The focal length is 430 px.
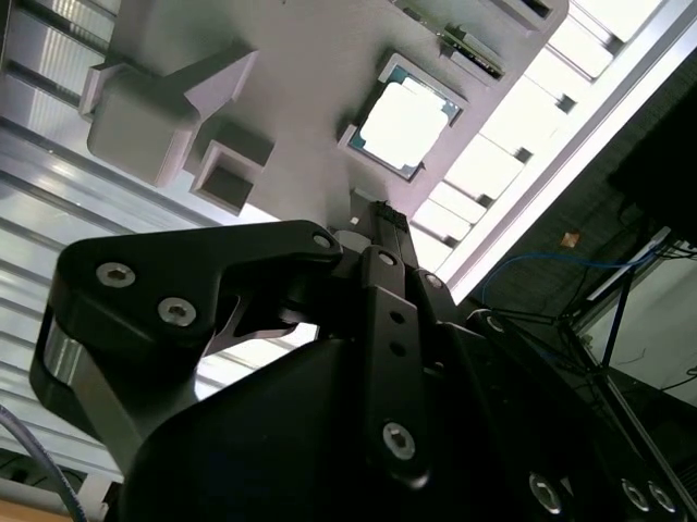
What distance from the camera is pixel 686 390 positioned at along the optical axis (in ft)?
4.635

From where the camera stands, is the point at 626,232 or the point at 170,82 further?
the point at 626,232

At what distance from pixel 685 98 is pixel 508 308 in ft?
2.333

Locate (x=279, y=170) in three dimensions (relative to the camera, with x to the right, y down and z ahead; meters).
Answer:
(-0.046, -0.060, 0.290)

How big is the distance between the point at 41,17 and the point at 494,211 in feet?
1.023

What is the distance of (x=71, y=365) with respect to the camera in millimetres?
76

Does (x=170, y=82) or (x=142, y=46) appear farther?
(x=142, y=46)

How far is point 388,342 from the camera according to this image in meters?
0.087

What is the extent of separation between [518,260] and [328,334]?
126.6 centimetres

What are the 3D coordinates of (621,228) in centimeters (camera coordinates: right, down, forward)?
(77.6, -8.6, 121.0)

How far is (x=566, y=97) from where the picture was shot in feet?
0.892

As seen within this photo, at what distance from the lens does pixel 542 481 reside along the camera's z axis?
0.068 metres

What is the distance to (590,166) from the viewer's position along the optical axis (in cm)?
111.9

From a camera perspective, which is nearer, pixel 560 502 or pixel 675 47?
pixel 560 502

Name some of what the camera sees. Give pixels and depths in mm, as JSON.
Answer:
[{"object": "cpu", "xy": [405, 121], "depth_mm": 260}]

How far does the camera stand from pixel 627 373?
1.379 metres

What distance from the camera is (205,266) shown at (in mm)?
88

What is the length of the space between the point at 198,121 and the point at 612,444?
14.7cm
